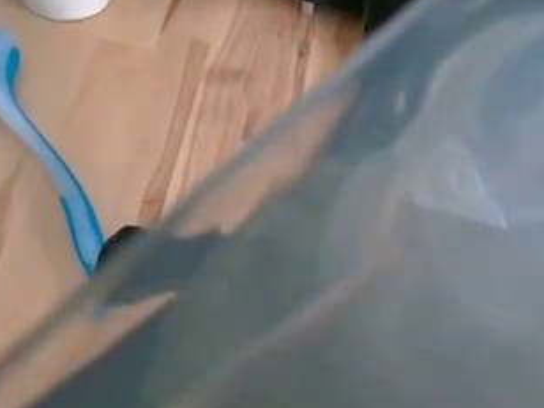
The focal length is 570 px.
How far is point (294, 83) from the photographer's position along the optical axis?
20.51 inches

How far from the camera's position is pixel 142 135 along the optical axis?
0.482 m

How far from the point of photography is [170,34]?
0.535 m

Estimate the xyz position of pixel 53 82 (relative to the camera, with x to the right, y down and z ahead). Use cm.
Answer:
(-16.9, -9.6, 49.9)

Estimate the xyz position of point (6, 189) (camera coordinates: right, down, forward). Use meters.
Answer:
(-0.184, -0.009, 0.448)

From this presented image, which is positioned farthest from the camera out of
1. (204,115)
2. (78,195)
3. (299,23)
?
(299,23)

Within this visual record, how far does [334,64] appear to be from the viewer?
21.13 inches

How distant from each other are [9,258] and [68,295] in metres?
0.052

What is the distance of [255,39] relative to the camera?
1.778ft

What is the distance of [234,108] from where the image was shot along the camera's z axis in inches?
19.78

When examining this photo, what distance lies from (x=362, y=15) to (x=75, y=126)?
28.5 centimetres

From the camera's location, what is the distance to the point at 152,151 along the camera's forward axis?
1.559 ft

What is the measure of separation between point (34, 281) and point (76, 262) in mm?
28

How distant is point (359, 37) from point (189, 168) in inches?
8.54

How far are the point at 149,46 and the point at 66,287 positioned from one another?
8.79 inches

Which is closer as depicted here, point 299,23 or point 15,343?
point 15,343

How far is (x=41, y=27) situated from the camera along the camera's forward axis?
1.724 ft

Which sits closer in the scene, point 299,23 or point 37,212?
point 37,212

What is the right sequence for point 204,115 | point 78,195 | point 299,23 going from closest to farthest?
point 78,195, point 204,115, point 299,23

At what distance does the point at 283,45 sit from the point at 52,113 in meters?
0.203

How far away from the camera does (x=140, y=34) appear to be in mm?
532

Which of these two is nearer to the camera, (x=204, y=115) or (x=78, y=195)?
(x=78, y=195)

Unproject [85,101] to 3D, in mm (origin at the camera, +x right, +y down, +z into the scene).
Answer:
(-144, -81, 493)
